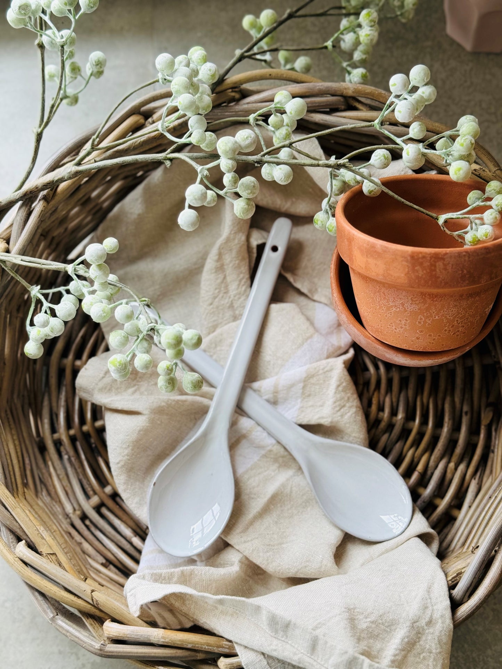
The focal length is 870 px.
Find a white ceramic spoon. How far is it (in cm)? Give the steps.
Location: (207, 453)
Endpoints: (172, 552), (284, 218)
Apparent size = √((284 - 172)² + (552 - 218)²) = 352 px
Real size ≈ 23.3 cm
Distance = focal length · real size / apparent size = 870 · 23.3 / 352 = 57.6 cm
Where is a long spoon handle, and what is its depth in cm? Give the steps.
Location: (251, 324)
Endpoints: (219, 424), (285, 219)
Apparent size = √((285 - 219)² + (424 - 219)²) = 215 px
Real size ≈ 14.8 cm
Distance = focal length · real size / apparent size = 870 · 14.8 / 215 = 59.9 cm
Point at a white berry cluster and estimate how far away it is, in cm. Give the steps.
Location: (123, 313)
Endpoints: (33, 286), (202, 381)
Apparent size = √((202 - 33)² + (381 - 286)²) = 194 px
Real size ≈ 10.0 cm
Distance = focal length · real size / apparent size = 870 · 10.0 / 194 = 44.8 cm
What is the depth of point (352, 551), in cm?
56.3
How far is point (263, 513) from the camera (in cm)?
56.9
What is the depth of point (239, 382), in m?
0.586
